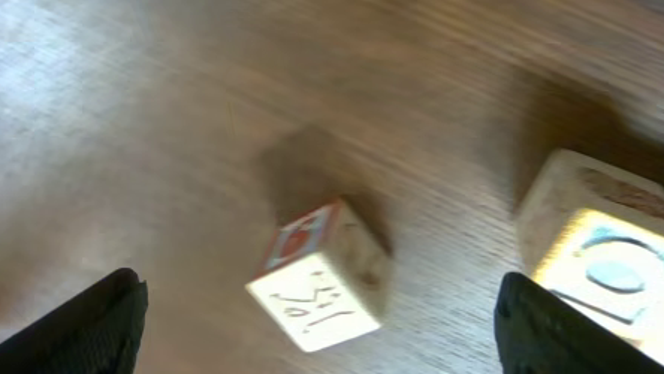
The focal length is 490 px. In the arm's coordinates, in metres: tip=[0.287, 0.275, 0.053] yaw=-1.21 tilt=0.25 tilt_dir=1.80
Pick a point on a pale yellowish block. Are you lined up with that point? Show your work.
Pale yellowish block: at (319, 284)
Where the gripper would land: (366, 157)
Gap right in the picture ≈ -0.007 m
Gap up in the picture ≈ -0.024 m
Picture right, in the arm's axes = (cos(yaw), sin(yaw)) = (cos(-1.21), sin(-1.21)) = (0.353, -0.936)
Picture up, in the arm's axes = (-sin(yaw), cos(yaw)) = (0.936, 0.353)
Move = gap right · picture right + gap up · picture up = -0.007 · (0.353, -0.936) + (-0.024) · (0.936, 0.353) = (-0.025, -0.002) m
Target = tip + move = (0.287, 0.275) + (-0.025, -0.002) = (0.262, 0.273) m
Length of the move = √((-0.025)² + (-0.002)²) = 0.025 m
Lined up (within 0.02 m)? 0.025 ≥ 0.02, so no
